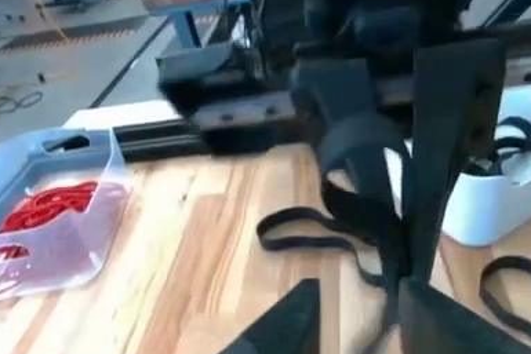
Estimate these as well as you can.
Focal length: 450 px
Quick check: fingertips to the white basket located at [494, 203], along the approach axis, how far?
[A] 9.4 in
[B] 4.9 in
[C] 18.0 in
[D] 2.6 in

A

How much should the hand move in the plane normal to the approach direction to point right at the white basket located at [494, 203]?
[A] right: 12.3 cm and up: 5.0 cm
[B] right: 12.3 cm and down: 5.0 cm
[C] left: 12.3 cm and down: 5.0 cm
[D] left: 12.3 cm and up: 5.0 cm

B

